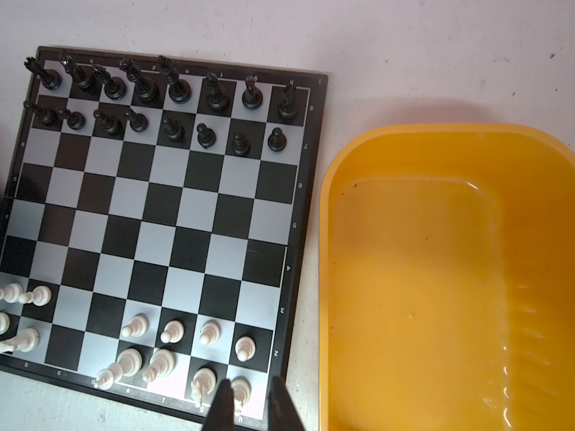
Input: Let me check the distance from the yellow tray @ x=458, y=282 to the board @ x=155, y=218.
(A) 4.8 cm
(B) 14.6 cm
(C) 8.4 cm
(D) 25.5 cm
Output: D
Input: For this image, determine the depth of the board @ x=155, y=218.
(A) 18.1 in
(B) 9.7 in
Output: B
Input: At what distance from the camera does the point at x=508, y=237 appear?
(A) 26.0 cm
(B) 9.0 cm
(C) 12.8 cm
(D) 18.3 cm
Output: A
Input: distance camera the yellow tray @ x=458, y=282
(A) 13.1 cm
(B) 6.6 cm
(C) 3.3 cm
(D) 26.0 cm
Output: D
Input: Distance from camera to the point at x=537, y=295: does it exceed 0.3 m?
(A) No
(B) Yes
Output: A
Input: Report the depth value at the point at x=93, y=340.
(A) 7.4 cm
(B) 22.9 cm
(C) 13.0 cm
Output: B
